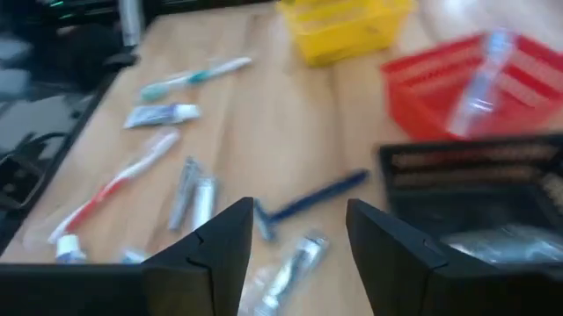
(1) Along the tool's pointing axis, how far past the tip is the white toothpaste tube seen at (174, 113)? (Unit: centimeters) Return JSON.
Solution: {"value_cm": 24.7}
(2) What's the sideways correction so the jaws line up with the white toothpaste tube seen at (174, 113)? (Unit: centimeters) Return JSON. Use signs: + is right.
Solution: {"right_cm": -13.7}
